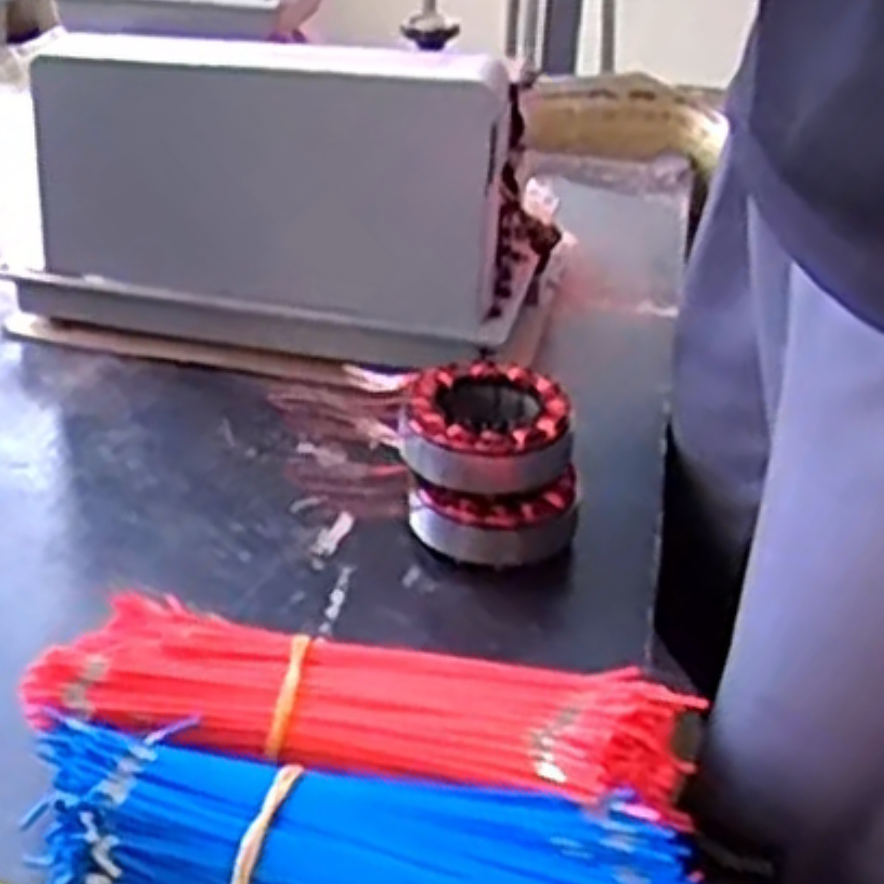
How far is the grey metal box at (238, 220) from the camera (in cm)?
86.8
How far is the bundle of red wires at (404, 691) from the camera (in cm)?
56.9
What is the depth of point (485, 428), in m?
0.685
